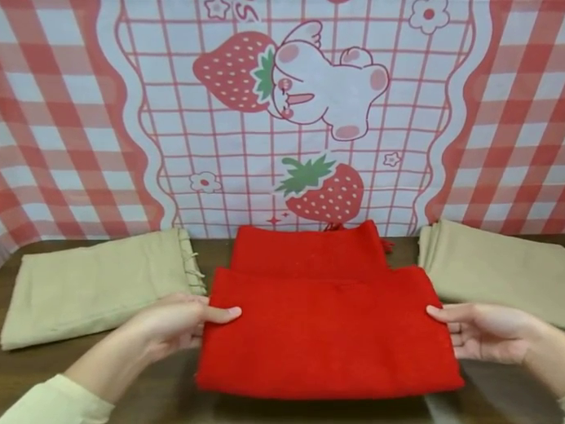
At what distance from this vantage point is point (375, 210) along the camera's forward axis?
2.191 ft

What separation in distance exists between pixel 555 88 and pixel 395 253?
0.352m

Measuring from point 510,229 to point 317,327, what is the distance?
464 mm

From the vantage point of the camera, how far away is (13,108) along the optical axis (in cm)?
53.9

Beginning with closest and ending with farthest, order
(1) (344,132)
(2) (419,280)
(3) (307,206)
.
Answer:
(2) (419,280) < (1) (344,132) < (3) (307,206)

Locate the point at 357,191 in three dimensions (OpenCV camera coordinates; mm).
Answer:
(124, -36, 648)

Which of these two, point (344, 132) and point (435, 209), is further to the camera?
point (435, 209)

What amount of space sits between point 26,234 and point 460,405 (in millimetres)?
708

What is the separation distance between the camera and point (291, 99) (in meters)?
0.536

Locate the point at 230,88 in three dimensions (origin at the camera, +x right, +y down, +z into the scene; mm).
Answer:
(-66, -177, 520)

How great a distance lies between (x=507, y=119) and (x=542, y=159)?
111 mm

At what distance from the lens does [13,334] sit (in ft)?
1.612

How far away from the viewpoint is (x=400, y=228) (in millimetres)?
694

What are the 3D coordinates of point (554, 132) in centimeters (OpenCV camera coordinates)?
(40.6, -13.1, 57.7)

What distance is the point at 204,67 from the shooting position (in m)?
0.495

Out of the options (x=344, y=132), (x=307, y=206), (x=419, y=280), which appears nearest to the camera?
(x=419, y=280)

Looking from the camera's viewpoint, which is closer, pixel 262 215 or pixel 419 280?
pixel 419 280

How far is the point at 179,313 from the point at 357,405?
9.15 inches

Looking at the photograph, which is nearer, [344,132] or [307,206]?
[344,132]

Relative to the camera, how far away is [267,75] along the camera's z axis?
1.680ft

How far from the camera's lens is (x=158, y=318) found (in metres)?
0.364

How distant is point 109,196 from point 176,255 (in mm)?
150

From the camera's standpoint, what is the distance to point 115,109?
1.738ft
